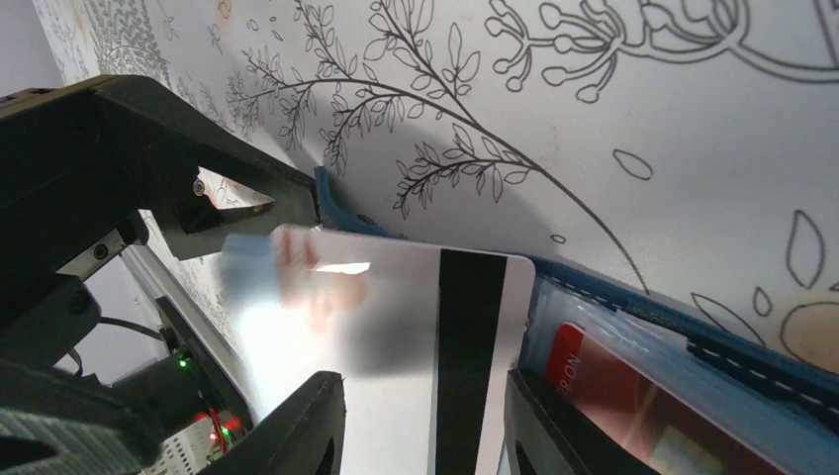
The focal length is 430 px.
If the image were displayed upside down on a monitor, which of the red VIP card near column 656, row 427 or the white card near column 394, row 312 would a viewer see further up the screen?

the red VIP card

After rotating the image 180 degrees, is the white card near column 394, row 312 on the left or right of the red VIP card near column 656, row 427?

right

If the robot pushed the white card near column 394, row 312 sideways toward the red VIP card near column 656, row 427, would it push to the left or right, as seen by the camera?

right

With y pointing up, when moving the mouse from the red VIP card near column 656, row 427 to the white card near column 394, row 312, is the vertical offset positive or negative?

positive

